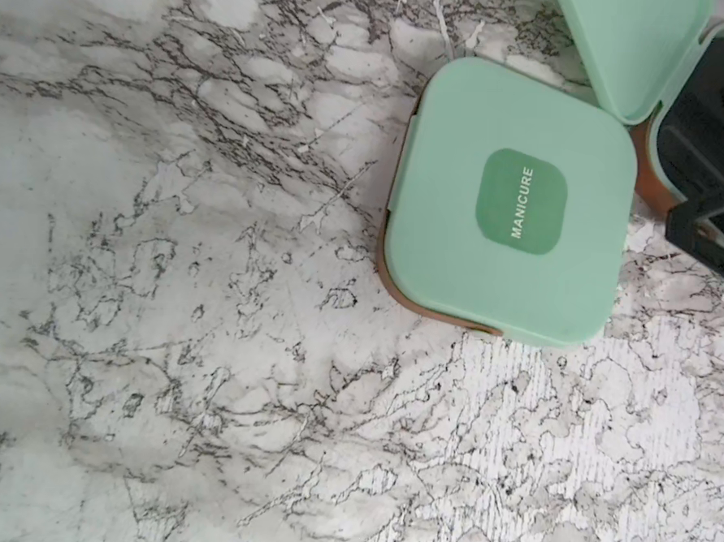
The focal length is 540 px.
Is the closed case at (508, 212) under 6 centimetres across? Format: JSON -> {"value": false}
Holding the camera still, in which sideways direction must the closed case at (508, 212) be moved to be centred in the image? Format: JSON -> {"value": "left"}
